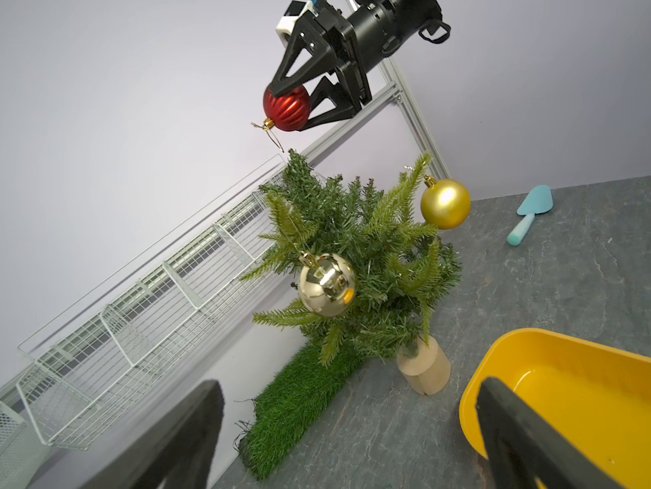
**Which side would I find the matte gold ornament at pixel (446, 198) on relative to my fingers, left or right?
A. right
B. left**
A.

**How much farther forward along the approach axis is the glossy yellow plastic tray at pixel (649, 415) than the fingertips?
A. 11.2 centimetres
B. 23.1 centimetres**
A.

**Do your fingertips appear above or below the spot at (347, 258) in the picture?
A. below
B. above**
A.

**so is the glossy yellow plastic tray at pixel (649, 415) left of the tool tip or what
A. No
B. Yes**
A.

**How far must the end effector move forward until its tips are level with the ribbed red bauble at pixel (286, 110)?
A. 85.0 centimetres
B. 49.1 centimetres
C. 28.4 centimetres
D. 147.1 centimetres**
C.

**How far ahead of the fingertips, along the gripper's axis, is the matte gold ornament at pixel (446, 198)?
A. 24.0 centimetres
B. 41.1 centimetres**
A.

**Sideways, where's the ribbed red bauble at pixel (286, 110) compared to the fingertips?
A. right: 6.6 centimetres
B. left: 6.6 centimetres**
B.

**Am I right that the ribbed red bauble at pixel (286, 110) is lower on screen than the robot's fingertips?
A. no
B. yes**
A.

